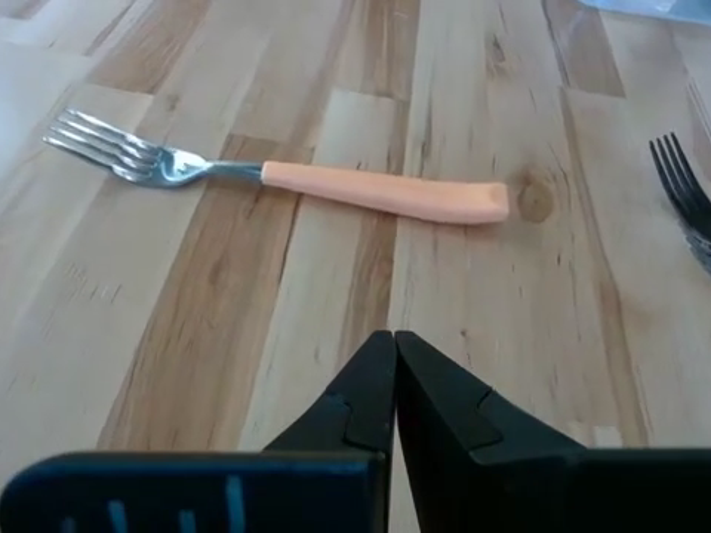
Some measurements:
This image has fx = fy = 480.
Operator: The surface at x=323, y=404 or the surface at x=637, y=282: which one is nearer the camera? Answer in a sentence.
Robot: Of the surface at x=323, y=404 and the surface at x=637, y=282, the lower depth value goes to the surface at x=323, y=404.
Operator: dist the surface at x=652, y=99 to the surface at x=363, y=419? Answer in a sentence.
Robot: The real-world distance between the surface at x=652, y=99 and the surface at x=363, y=419 is approximately 32.2 cm.
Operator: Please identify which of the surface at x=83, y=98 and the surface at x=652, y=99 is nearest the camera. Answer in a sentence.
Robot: Between the surface at x=83, y=98 and the surface at x=652, y=99, the one more in the foreground is the surface at x=83, y=98.
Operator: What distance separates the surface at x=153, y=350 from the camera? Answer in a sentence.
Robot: Looking through the camera, the surface at x=153, y=350 is about 17.2 cm away.
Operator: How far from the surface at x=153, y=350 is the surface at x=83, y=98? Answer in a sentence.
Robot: A straight line from the surface at x=83, y=98 to the surface at x=153, y=350 would be 15.0 cm long.
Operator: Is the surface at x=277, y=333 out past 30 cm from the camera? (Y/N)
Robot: N
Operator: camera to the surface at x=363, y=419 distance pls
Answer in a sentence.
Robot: The camera depth at the surface at x=363, y=419 is 6.4 cm.
